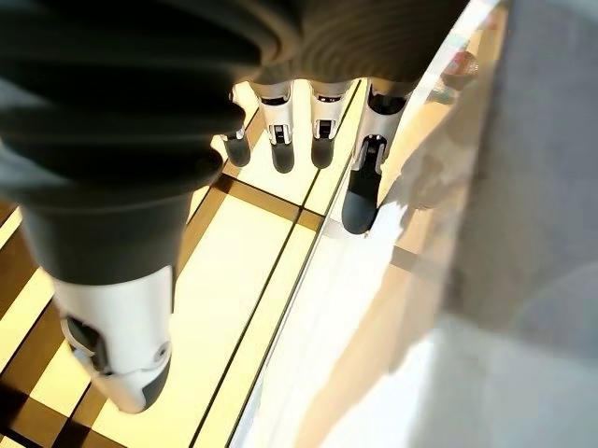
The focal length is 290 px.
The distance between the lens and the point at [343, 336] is 14 cm.
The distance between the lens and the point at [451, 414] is 6 cm.
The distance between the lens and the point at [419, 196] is 11 cm.
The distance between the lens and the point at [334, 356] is 15 cm.
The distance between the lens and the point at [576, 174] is 7 cm.
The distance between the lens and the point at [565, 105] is 7 cm.
